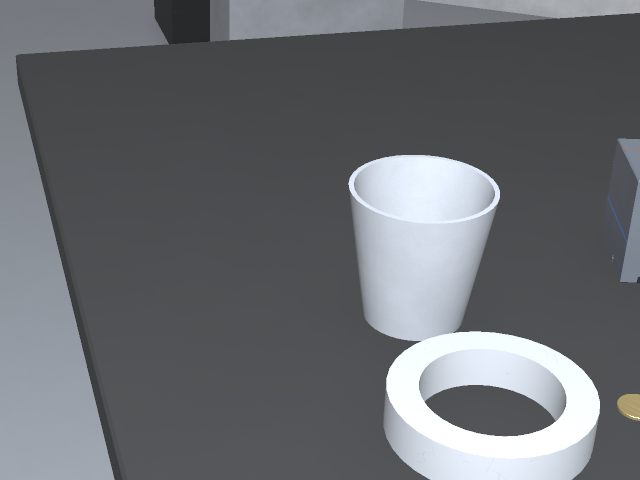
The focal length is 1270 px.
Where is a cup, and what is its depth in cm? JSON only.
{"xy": [419, 255], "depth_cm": 69.5}
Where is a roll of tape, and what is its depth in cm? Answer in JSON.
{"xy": [495, 368], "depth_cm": 69.2}
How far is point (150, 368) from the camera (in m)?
0.699
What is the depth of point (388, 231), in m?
0.692
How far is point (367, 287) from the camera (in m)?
0.731
